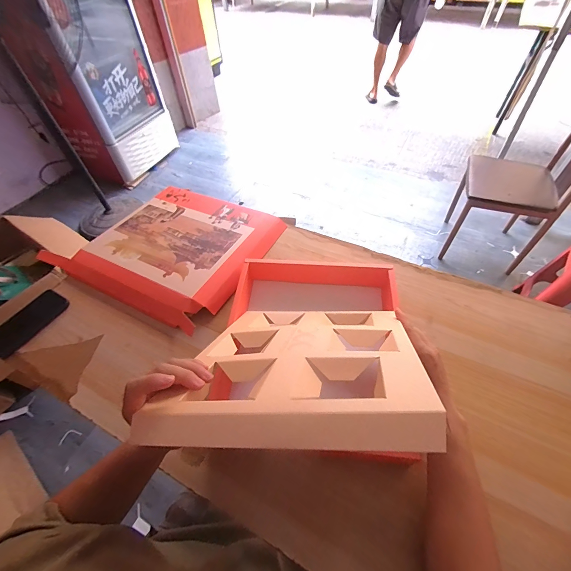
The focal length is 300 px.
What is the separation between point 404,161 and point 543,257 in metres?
1.260

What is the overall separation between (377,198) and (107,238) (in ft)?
6.064

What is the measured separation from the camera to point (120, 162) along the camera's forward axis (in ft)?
7.153

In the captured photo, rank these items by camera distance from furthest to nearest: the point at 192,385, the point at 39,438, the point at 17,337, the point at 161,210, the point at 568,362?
the point at 39,438 > the point at 161,210 > the point at 17,337 > the point at 568,362 > the point at 192,385

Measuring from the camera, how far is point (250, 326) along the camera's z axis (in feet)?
1.734

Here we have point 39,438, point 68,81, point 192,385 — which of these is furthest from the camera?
point 68,81

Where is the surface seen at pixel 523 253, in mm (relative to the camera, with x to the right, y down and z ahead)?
(1240, -165, 1542)

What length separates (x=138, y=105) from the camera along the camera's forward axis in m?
2.171

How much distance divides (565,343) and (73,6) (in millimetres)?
2436

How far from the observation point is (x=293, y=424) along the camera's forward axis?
0.823 feet

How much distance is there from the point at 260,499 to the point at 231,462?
2.76 inches

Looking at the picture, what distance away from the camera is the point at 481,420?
1.661 ft

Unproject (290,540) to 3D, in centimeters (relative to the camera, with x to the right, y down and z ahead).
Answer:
(0.7, 36.6, 42.6)

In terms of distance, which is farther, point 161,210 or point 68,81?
point 68,81

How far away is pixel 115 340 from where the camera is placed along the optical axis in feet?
2.066

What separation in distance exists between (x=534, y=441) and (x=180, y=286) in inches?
28.06

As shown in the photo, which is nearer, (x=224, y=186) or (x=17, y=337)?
(x=17, y=337)

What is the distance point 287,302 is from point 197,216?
372mm

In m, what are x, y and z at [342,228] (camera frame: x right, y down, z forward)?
(0.376, -0.371, 1.944)

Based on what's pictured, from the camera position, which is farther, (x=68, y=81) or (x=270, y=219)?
(x=68, y=81)

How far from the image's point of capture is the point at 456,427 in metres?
0.420

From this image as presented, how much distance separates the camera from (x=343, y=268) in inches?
25.27

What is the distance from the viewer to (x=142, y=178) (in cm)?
239.9
